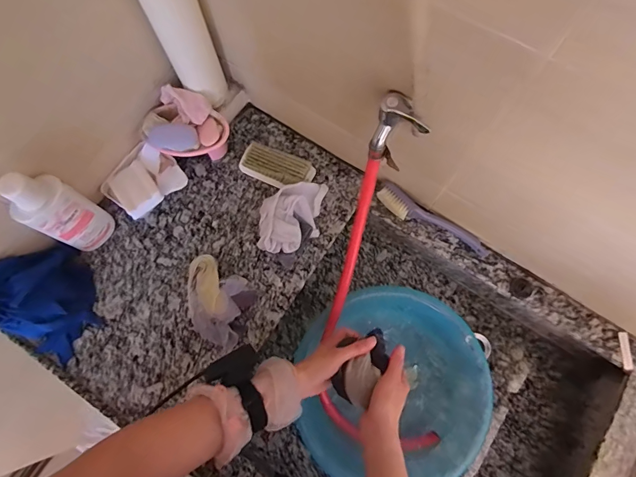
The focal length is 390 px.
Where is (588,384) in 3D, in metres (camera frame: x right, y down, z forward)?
(0.540, 0.290, 0.776)

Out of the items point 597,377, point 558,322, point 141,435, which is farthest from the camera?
point 597,377

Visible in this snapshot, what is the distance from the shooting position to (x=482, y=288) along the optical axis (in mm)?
830

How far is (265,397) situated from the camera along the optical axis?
0.51 metres

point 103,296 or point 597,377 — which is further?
point 597,377

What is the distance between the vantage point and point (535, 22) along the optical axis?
0.32m

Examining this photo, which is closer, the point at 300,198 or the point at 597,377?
the point at 300,198

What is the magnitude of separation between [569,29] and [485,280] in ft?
1.52

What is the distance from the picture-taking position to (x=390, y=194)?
71.2 centimetres

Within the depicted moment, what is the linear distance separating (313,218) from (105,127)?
37.2 cm

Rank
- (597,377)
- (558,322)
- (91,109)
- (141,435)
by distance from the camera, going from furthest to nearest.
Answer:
(597,377) → (558,322) → (91,109) → (141,435)

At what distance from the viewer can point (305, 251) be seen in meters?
0.71

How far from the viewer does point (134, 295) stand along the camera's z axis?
68.4 cm

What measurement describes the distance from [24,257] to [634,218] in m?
0.86

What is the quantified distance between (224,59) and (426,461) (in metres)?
0.83

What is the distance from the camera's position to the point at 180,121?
2.253 ft

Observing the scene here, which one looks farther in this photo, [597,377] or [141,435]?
[597,377]

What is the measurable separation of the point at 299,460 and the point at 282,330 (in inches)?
9.91

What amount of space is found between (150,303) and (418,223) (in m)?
0.50

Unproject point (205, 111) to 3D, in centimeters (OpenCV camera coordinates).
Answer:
(-20.1, -22.5, 69.2)

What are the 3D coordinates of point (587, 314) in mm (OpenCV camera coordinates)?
(474, 134, 684)

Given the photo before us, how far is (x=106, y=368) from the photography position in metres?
0.65

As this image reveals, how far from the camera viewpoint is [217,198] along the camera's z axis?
0.74 metres
